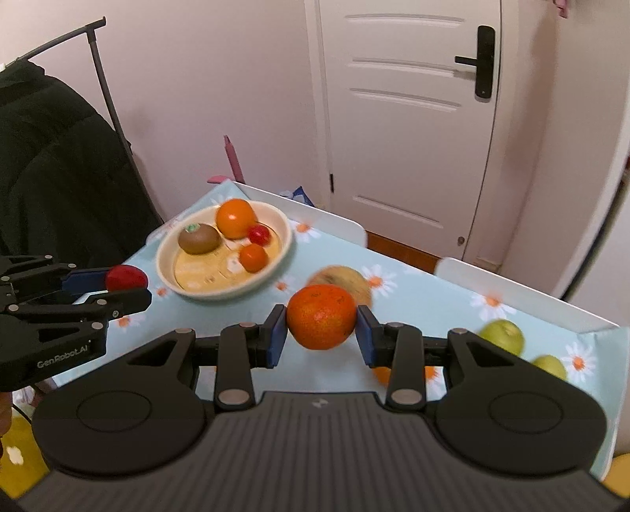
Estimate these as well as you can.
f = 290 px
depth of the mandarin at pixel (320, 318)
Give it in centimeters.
I'd say 12.4 centimeters.

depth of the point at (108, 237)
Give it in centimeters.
I'd say 56.5 centimeters.

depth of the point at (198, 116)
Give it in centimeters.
I'd say 85.9 centimeters.

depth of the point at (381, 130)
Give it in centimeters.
I'd say 120.1 centimeters.

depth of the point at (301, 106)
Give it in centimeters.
I'd say 124.7 centimeters.

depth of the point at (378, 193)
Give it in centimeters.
I'd say 141.8 centimeters.

